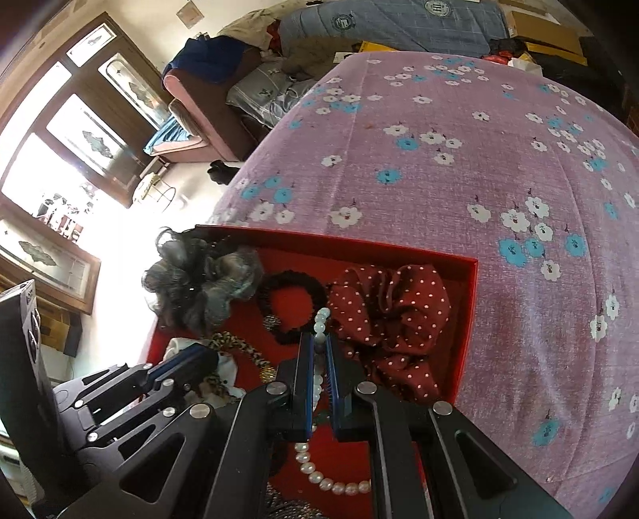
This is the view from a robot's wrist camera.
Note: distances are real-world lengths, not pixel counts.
<question>Checking: how far is point column 260, row 225 from point column 142, row 240?</question>
<answer>about 230 centimeters</answer>
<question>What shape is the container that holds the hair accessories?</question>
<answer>It is rectangular.</answer>
<question>Please give distance of point column 165, row 272 from the red tray @ column 467, row 319.</question>
<answer>about 21 centimeters</answer>
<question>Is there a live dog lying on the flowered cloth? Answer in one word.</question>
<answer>No</answer>
<question>Point column 117, row 294 or point column 484, row 233, farther from camera?</question>
<answer>point column 117, row 294</answer>
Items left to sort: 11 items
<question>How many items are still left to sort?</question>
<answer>There are 11 items left to sort.</answer>
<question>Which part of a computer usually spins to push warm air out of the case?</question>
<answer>The cooling fan</answer>
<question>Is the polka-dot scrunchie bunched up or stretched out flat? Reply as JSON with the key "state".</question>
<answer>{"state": "bunched up"}</answer>
<question>Which of these two is further from the camera: point column 260, row 225, the red tray @ column 467, row 319?</question>
<answer>point column 260, row 225</answer>
